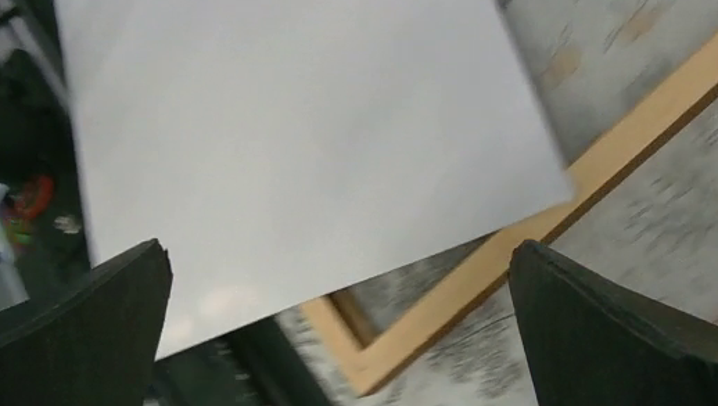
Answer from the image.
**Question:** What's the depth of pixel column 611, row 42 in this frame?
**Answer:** About 27.1 centimeters from the camera.

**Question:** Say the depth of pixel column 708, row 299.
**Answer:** The depth is 24.0 centimeters.

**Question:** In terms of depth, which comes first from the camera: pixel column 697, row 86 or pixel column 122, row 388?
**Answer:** Closer: pixel column 122, row 388

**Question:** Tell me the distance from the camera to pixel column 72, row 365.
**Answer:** 9.7 centimeters, roughly.

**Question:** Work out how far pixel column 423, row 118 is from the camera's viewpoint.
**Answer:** Maybe 31.0 centimeters.

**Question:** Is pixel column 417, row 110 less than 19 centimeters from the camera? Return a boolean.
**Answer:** False

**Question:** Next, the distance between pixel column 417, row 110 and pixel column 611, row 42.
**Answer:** About 9.7 centimeters.

